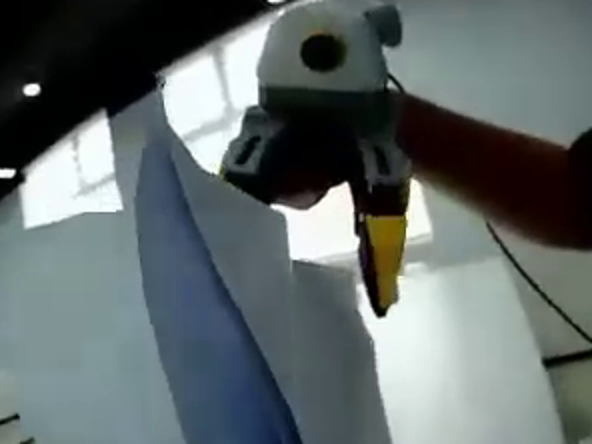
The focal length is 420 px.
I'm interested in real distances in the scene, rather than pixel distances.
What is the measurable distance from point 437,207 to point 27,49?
3218mm

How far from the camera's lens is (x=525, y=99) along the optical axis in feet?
7.447

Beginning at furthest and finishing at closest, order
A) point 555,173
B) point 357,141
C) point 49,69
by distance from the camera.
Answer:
1. point 49,69
2. point 555,173
3. point 357,141

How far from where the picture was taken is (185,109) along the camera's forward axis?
3.322 meters

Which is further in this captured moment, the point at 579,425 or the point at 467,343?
the point at 579,425

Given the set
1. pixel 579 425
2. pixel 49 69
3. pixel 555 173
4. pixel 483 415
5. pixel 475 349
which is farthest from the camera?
pixel 49 69

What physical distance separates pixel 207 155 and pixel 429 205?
170.3cm

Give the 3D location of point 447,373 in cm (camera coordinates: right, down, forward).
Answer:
(22.4, 21.5, 56.2)

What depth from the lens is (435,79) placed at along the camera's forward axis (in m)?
2.510

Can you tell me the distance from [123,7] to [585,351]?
12.852 feet

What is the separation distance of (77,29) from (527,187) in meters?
3.352

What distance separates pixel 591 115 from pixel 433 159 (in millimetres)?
2530

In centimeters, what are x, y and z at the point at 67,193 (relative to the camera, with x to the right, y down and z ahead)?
(-239.2, -36.6, 397.3)

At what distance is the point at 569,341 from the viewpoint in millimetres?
2104

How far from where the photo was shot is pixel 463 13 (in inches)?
95.22

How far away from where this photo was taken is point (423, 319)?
3.202 feet

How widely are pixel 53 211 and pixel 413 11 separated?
3.984 metres

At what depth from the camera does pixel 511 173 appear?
328 mm

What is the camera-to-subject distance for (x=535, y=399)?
39.0 centimetres

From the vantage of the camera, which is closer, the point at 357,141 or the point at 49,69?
the point at 357,141

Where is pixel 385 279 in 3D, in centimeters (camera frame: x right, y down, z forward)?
(4.0, 2.5, 18.5)

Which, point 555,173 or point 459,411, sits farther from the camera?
point 459,411

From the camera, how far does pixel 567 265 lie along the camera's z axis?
7.032 feet
